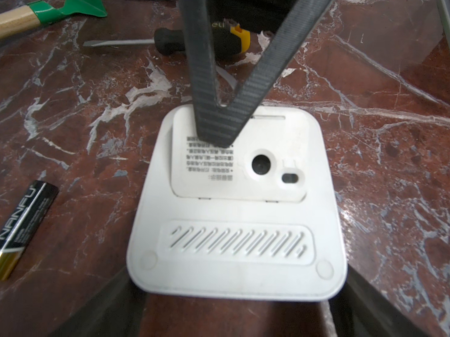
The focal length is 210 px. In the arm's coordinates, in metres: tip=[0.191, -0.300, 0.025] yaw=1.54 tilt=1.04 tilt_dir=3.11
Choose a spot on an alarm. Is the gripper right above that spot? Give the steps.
Alarm: at (236, 218)
Where the gripper would land: (236, 269)
Error right in the image ≈ 0.000 m
Error up in the image ≈ 0.013 m
Image right, in the arm's axes = (cos(yaw), sin(yaw)) = (cos(1.54), sin(1.54)) = (0.031, 1.000)
Image up, in the arm's axes = (-sin(yaw), cos(yaw)) = (-1.000, 0.031)
Move = error right · image right + error up · image up = 0.000 · (0.031, 1.000) + 0.013 · (-1.000, 0.031) = (-0.013, 0.000) m
New position = tip + move = (0.191, -0.300) + (-0.013, 0.000) = (0.178, -0.300) m
Distance to move = √((-0.013)² + 0.000²) = 0.013 m
Lined up (within 0.02 m)? 0.013 < 0.02, so yes
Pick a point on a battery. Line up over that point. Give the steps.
Battery: at (16, 234)
Where the gripper would land: (236, 269)
Error right in the image ≈ -0.117 m
Error up in the image ≈ 0.015 m
Image right, in the arm's axes = (cos(yaw), sin(yaw)) = (cos(1.54), sin(1.54)) = (0.031, 1.000)
Image up, in the arm's axes = (-sin(yaw), cos(yaw)) = (-1.000, 0.031)
Move = error right · image right + error up · image up = -0.117 · (0.031, 1.000) + 0.015 · (-1.000, 0.031) = (-0.019, -0.117) m
New position = tip + move = (0.191, -0.300) + (-0.019, -0.117) = (0.172, -0.417) m
Distance to move = √((-0.019)² + (-0.117)²) = 0.119 m
Lined up before moving (within 0.02 m)? 0.119 ≥ 0.02, so no
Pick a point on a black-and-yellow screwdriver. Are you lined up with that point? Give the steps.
Black-and-yellow screwdriver: at (226, 42)
Where the gripper would land: (236, 269)
Error right in the image ≈ -0.008 m
Error up in the image ≈ 0.166 m
Image right, in the arm's axes = (cos(yaw), sin(yaw)) = (cos(1.54), sin(1.54)) = (0.031, 1.000)
Image up, in the arm's axes = (-sin(yaw), cos(yaw)) = (-1.000, 0.031)
Move = error right · image right + error up · image up = -0.008 · (0.031, 1.000) + 0.166 · (-1.000, 0.031) = (-0.166, -0.003) m
New position = tip + move = (0.191, -0.300) + (-0.166, -0.003) = (0.025, -0.303) m
Distance to move = √((-0.166)² + (-0.003)²) = 0.166 m
Lined up (within 0.02 m)? 0.166 ≥ 0.02, so no
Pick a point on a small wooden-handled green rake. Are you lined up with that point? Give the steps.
Small wooden-handled green rake: at (8, 23)
Where the gripper would land: (236, 269)
Error right in the image ≈ -0.217 m
Error up in the image ≈ 0.195 m
Image right, in the arm's axes = (cos(yaw), sin(yaw)) = (cos(1.54), sin(1.54)) = (0.031, 1.000)
Image up, in the arm's axes = (-sin(yaw), cos(yaw)) = (-1.000, 0.031)
Move = error right · image right + error up · image up = -0.217 · (0.031, 1.000) + 0.195 · (-1.000, 0.031) = (-0.202, -0.211) m
New position = tip + move = (0.191, -0.300) + (-0.202, -0.211) = (-0.011, -0.511) m
Distance to move = √((-0.202)² + (-0.211)²) = 0.292 m
Lined up (within 0.02 m)? 0.292 ≥ 0.02, so no
